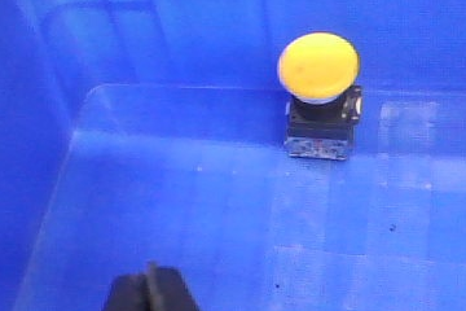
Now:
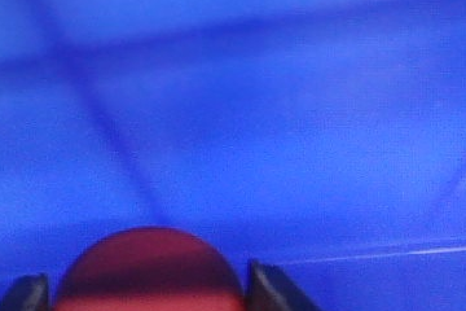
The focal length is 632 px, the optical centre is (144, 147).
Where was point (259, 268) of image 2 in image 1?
on the gripper
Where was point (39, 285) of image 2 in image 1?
on the gripper
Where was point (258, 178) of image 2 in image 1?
out of view
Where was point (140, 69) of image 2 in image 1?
out of view
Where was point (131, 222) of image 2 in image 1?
out of view
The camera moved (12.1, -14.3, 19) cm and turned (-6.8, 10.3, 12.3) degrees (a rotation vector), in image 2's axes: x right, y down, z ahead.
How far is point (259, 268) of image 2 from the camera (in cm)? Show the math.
Same point in image 1: it moves with the camera, so can't triangulate
Depth ≈ 11.4 cm
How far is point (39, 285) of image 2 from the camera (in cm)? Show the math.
Same point in image 1: it moves with the camera, so can't triangulate
Depth ≈ 10.6 cm
